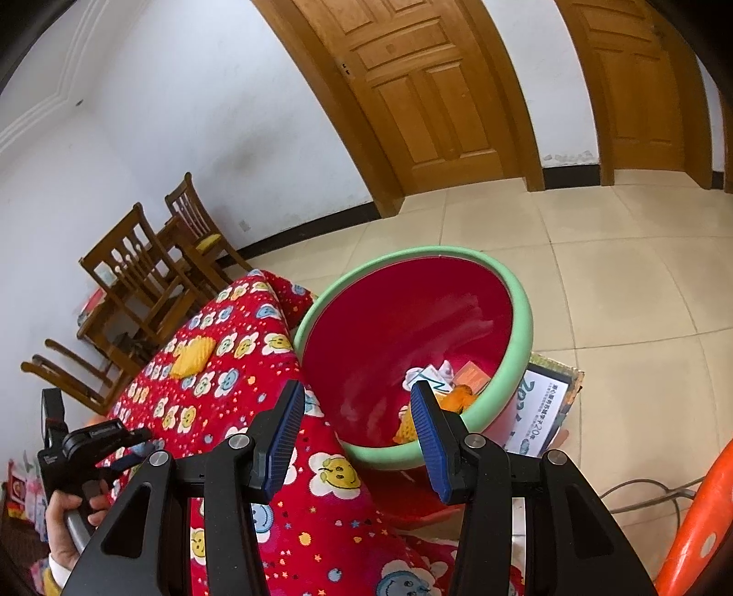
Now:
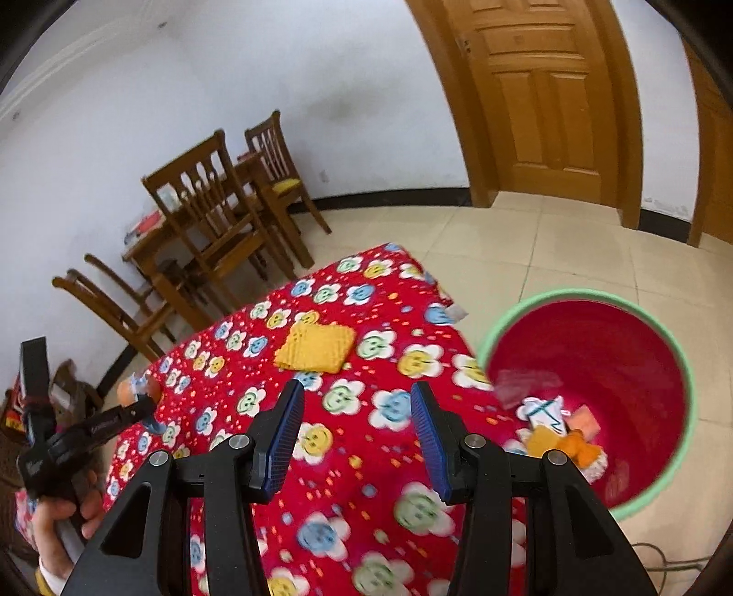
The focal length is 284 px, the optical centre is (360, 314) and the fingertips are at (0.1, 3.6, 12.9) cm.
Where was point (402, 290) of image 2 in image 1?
[248, 302]
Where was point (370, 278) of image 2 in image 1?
[233, 300]
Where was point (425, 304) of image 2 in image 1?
[258, 307]
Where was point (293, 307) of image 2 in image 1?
[188, 337]
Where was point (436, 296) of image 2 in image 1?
[268, 299]
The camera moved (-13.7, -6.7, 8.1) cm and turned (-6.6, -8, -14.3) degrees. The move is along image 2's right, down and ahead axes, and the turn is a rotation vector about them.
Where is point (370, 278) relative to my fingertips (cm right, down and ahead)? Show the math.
In image 1: (233, 300)
Lens distortion: too large to triangulate
Estimated depth ≈ 35.0 cm
Right of the camera = (x − centre x) × depth ÷ focal length = (370 − 360) × 35.0 ÷ 284 = 1.2 cm
Down from the camera = (y − centre y) × depth ÷ focal length = (278 − 314) × 35.0 ÷ 284 = -4.4 cm
Offset = (right, down, depth) − fingertips = (1.2, -4.4, 35.0) − (0.1, 3.6, 12.9) = (1.1, -8.0, 22.1) cm
Between the fingers? no
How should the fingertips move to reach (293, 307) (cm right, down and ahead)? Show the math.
In image 1: (188, 337)
Lens distortion: too large to triangulate
Estimated depth ≈ 37.0 cm
Right of the camera ≈ -8.9 cm
Down from the camera ≈ -0.8 cm
Offset = (right, down, depth) − fingertips = (-8.9, -0.8, 37.0) − (0.1, 3.6, 12.9) = (-9.0, -4.4, 24.1) cm
Between the fingers? no
